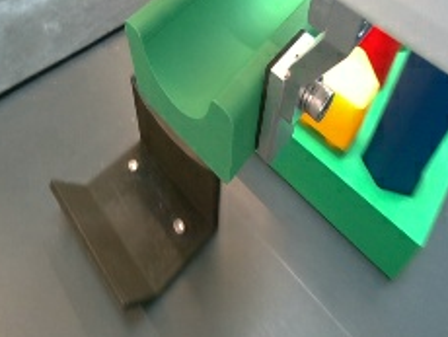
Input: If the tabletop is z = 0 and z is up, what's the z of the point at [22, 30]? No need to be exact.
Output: It's 4 centimeters up.
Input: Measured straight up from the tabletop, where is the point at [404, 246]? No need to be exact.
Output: It's 4 centimeters up.
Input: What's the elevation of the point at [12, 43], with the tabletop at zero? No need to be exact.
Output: Its height is 3 centimeters.
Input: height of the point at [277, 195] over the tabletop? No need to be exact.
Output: It's 0 centimeters up.
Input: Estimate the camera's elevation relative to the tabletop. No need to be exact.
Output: The camera is at 26 centimeters.
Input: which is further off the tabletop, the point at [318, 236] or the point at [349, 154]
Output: It's the point at [349, 154].
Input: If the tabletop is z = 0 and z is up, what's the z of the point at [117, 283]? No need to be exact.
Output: Its height is 3 centimeters.
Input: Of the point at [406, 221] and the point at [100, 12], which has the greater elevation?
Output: It's the point at [406, 221].
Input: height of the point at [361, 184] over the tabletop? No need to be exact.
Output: Its height is 5 centimeters.
